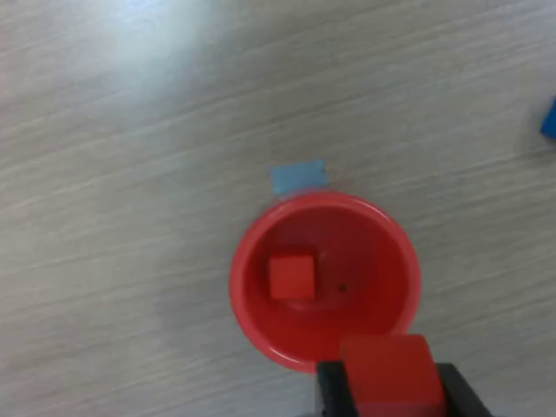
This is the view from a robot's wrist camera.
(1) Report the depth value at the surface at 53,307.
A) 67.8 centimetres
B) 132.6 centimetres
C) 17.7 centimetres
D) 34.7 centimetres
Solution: D)
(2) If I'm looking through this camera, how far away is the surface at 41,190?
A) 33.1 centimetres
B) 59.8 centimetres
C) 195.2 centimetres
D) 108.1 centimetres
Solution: A)
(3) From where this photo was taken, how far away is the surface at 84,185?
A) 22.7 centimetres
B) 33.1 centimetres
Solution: B)
